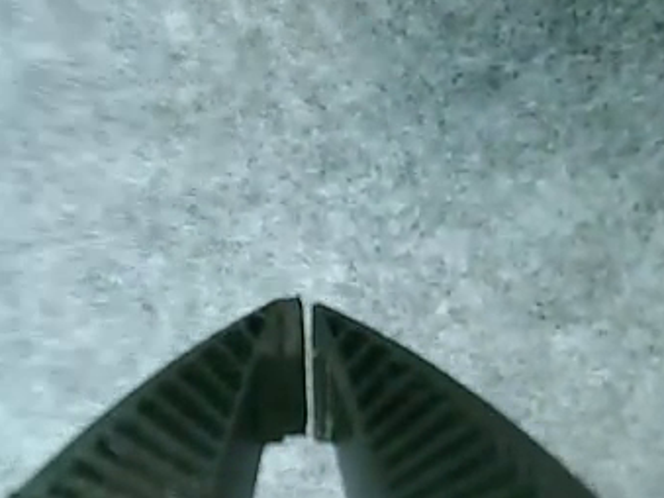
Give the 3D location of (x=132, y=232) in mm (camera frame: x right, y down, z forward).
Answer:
(-41, -4, 183)

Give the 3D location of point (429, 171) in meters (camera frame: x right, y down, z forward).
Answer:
(0.019, -0.015, 0.167)

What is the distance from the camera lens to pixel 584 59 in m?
0.155

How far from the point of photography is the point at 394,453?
102mm

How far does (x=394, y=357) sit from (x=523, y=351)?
2.51 inches

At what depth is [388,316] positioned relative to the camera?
0.179m

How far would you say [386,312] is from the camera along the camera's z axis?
0.179 meters

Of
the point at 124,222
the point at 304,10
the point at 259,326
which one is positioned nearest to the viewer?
the point at 259,326

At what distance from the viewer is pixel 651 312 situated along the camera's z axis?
0.557 feet

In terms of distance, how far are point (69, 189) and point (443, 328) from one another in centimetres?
8.1

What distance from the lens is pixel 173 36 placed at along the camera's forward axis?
0.166 meters

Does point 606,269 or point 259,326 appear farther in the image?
point 606,269

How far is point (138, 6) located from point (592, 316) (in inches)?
4.15

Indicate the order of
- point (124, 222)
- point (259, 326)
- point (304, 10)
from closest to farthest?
point (259, 326) → point (304, 10) → point (124, 222)

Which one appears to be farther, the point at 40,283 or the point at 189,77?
the point at 40,283

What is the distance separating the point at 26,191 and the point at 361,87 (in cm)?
7.3

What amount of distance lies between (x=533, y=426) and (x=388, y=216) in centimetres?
5.3

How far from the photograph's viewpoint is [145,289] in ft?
0.613

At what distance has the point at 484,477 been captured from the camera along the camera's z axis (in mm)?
96

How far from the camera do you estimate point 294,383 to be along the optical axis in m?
0.125

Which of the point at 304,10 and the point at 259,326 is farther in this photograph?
the point at 304,10

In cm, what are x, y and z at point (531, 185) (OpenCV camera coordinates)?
(3.8, -1.2, 16.5)

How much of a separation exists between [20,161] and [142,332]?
43mm
